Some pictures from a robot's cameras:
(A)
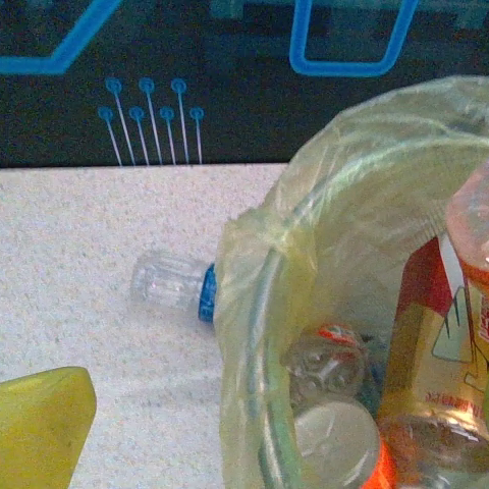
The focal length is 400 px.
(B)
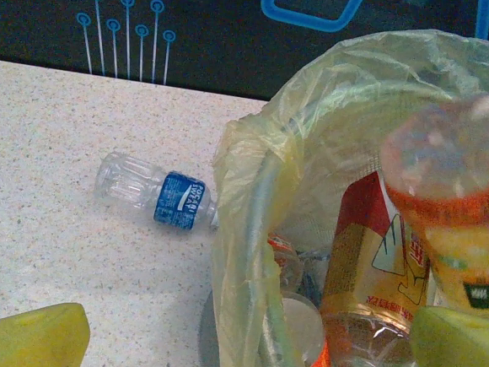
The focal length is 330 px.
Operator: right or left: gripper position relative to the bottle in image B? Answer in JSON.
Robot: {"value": "left"}
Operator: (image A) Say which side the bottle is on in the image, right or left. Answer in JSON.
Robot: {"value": "left"}
